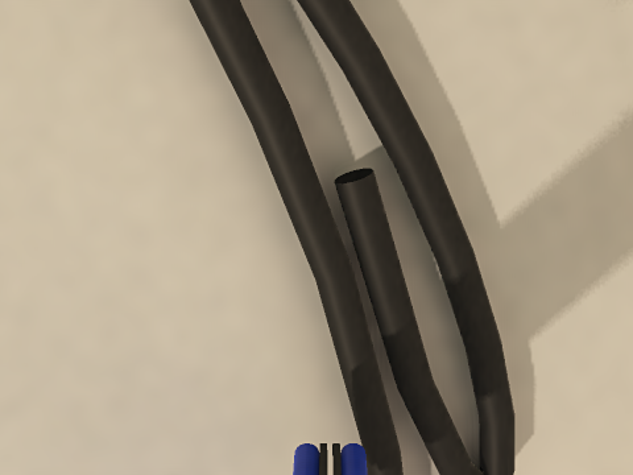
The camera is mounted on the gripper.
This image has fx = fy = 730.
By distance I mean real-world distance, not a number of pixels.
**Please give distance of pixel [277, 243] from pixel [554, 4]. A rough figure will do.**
64 millimeters.

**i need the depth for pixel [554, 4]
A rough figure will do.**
127 millimeters.

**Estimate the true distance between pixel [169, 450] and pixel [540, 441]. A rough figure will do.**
75 millimeters.

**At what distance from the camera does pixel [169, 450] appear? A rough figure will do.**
124 millimeters.

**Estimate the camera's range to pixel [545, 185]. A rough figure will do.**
135 millimeters.

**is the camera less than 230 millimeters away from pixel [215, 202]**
Yes.

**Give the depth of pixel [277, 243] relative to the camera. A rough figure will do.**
122 millimeters.

